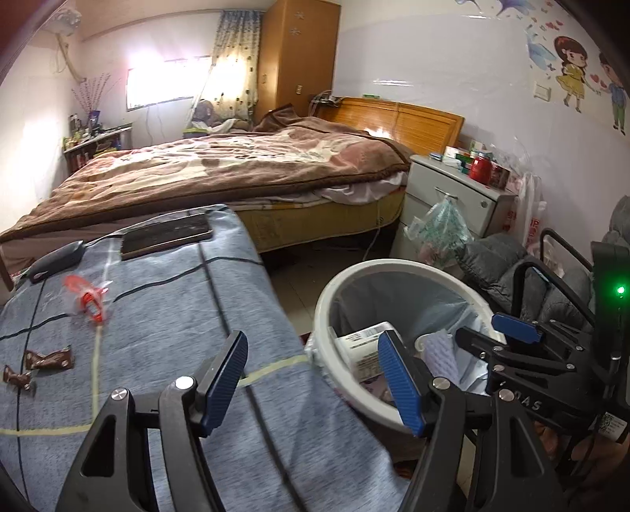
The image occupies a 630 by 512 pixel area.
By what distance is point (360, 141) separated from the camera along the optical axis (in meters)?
1.05

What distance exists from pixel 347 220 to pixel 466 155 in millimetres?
652

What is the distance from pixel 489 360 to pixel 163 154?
1557 millimetres

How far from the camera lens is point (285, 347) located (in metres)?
0.21

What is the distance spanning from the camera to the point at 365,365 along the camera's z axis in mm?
206

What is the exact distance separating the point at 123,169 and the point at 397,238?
1.41m

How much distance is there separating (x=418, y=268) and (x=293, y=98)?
6.868 ft

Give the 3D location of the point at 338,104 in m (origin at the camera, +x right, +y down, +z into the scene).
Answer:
(0.223, -1.374, 1.642)

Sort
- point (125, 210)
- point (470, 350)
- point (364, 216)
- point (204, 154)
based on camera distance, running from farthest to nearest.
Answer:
point (204, 154)
point (364, 216)
point (125, 210)
point (470, 350)

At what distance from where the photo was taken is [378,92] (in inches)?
54.11

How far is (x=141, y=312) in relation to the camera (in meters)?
0.22

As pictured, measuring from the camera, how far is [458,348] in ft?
0.96

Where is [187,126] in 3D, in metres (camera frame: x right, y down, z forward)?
(-1.281, -1.506, 1.934)

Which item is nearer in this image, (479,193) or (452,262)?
(479,193)

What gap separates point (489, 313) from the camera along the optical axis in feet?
0.84

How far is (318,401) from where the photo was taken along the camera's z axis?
17.1 cm

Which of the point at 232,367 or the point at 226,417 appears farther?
the point at 226,417

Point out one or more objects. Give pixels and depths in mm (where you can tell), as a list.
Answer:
- small dark wrappers (47, 360)
- bin (327, 315): 245 mm
- table (165, 315): 220 mm
